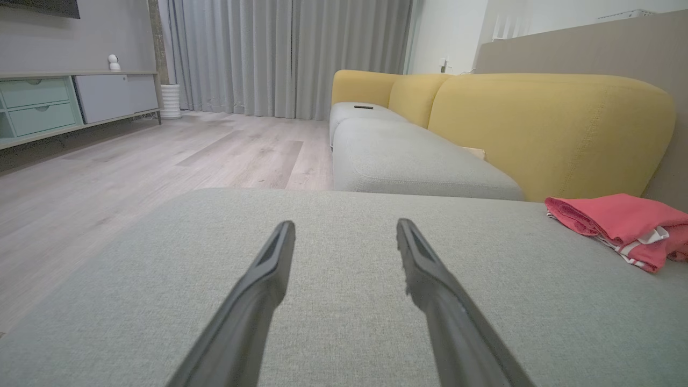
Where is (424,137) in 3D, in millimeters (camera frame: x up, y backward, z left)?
(310, -1210, -373)

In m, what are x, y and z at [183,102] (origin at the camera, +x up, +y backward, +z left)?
(1.423, -3.580, 2.225)

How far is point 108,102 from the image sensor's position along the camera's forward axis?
193.9 cm

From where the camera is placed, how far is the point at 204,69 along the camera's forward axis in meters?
3.46

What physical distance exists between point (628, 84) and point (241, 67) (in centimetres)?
385.9

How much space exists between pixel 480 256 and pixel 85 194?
64.87 inches

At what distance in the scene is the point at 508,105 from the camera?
96.9 centimetres

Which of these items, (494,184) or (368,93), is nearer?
(494,184)

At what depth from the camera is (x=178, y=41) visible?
3.27 m

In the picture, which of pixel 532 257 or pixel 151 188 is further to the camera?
pixel 151 188

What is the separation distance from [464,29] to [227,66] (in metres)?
2.94

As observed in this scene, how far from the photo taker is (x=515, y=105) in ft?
3.03

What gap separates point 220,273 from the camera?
0.951 feet

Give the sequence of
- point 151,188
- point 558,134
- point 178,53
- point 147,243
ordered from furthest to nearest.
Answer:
point 178,53 → point 151,188 → point 558,134 → point 147,243

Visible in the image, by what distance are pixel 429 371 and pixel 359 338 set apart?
0.06 metres

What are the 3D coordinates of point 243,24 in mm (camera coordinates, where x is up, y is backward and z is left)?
(2295, -3264, 1273)

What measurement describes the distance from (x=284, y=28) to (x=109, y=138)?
2.42 metres

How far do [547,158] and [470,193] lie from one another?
0.864ft

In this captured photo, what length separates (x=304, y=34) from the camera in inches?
132.64

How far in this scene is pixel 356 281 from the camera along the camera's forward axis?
0.29 m

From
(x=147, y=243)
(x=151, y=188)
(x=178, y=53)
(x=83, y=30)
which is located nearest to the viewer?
(x=147, y=243)

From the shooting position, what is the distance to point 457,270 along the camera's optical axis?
317 millimetres

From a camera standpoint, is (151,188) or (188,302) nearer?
(188,302)
